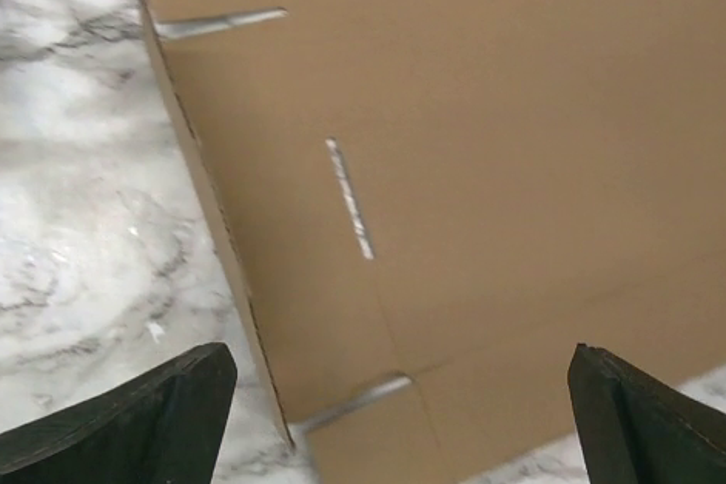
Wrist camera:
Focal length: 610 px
To center on the cardboard seen at column 581, row 114, the arm must translate right.
For alignment with the narrow slit seen at column 338, row 161, the direction of travel is left.
